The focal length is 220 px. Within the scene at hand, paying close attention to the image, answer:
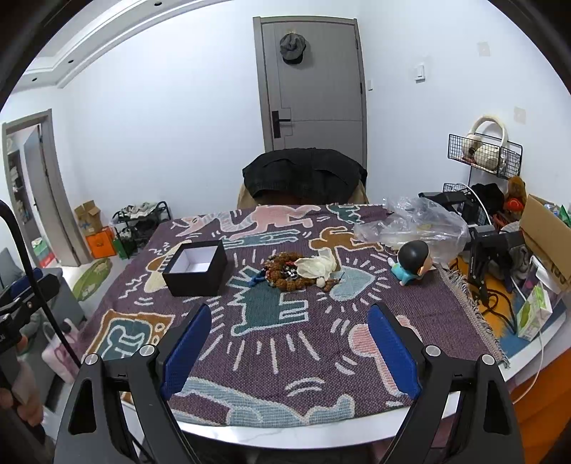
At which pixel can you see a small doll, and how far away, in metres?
(412, 261), 0.340 metres

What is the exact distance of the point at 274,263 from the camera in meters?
0.414

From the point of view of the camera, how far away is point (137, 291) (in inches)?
16.39

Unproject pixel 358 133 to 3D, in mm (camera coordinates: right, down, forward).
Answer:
(598, -976, 1665)

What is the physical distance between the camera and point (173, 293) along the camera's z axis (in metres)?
0.396

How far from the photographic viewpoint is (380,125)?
4.457 ft

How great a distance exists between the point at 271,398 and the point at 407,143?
1378 mm

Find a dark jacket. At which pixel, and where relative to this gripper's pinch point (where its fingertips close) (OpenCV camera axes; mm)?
(303,177), offset (57, -309, 714)

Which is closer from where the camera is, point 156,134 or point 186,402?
point 186,402

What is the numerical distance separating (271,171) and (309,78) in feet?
4.010

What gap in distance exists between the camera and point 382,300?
35.1 centimetres

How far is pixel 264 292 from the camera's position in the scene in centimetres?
40.0

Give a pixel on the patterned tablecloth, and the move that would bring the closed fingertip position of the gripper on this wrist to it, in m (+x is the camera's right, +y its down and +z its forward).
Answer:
(271, 343), offset (-0.027, 0.109, 0.176)

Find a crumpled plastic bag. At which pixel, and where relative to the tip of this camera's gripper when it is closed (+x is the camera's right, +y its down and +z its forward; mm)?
[416, 223], offset (291, -88, 315)

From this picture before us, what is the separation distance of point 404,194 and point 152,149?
2099 mm

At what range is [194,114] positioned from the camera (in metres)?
1.491

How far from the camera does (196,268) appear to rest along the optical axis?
473 mm

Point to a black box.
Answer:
[195,267]

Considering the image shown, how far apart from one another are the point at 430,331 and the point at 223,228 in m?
0.589

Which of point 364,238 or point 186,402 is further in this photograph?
point 364,238

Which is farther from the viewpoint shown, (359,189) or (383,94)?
(383,94)

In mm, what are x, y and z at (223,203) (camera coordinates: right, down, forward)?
(-610, -391, 1952)
